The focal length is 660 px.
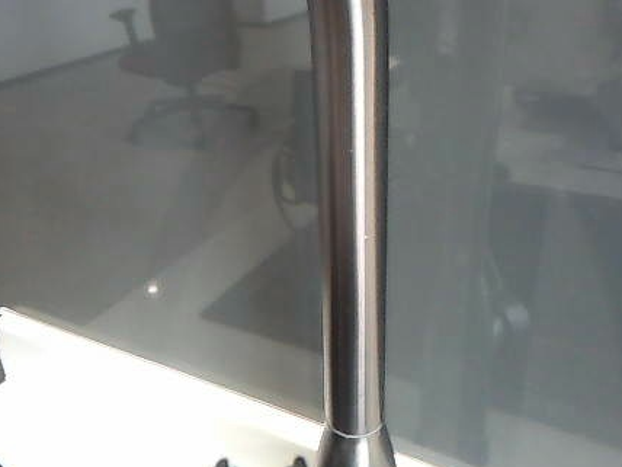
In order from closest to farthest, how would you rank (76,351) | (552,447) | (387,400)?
(552,447) → (387,400) → (76,351)

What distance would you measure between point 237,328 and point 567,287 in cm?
19.2

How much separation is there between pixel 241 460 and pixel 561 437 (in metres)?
0.20

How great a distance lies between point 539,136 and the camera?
25.5cm

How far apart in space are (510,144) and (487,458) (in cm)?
17.0

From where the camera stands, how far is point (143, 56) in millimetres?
338

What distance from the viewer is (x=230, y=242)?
36.5cm

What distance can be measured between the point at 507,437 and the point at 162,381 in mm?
224

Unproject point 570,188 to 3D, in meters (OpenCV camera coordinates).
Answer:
(0.102, -0.018, 0.258)

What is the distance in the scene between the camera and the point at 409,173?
0.29 meters

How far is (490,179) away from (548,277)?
49 millimetres

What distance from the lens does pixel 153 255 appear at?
15.76 inches

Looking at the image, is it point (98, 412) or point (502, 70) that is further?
point (98, 412)

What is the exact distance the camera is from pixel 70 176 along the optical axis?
40.7 centimetres

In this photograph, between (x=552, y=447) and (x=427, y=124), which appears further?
(x=552, y=447)

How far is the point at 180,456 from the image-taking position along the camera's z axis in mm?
446

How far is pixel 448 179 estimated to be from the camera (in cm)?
28.3

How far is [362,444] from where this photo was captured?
0.27 metres

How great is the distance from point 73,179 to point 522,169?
27.1cm

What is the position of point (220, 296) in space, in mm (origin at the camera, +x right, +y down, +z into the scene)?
(-53, 36, 387)

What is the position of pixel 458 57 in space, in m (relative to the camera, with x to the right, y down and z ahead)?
(0.058, -0.069, 0.258)

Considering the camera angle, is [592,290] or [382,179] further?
[592,290]

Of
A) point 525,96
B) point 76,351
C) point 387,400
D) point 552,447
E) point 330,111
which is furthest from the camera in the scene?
point 76,351
